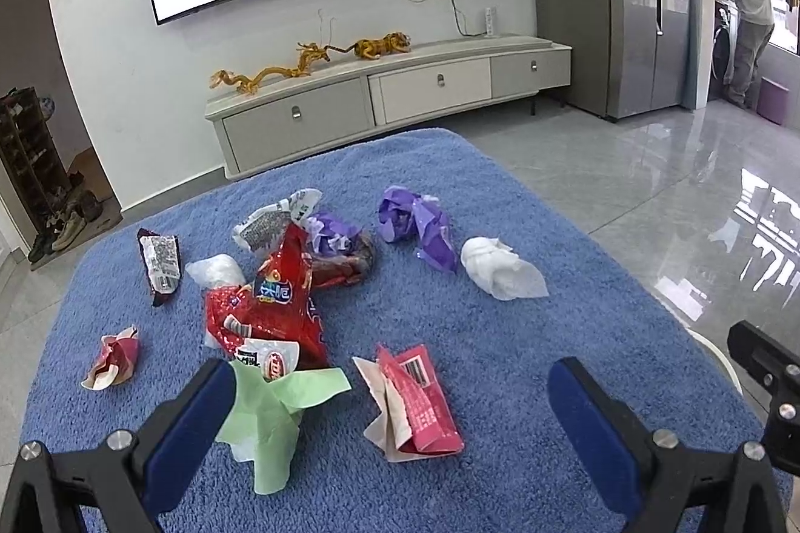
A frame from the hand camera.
Need the farther of the big red snack bag near (x=276, y=302) and the pink wrapper near (x=419, y=403) from the camera. the big red snack bag
Is the small red-white wrapper near (x=113, y=357) or the green paper near (x=270, y=418) the nearer one? the green paper
Compare the depth of the white tissue near (x=497, y=266) and the blue towel-covered table near (x=459, y=509); which is closer to the camera? the blue towel-covered table
open gripper how much for the white tissue near (x=497, y=266)? No need to be exact. Write numbers in words. three centimetres
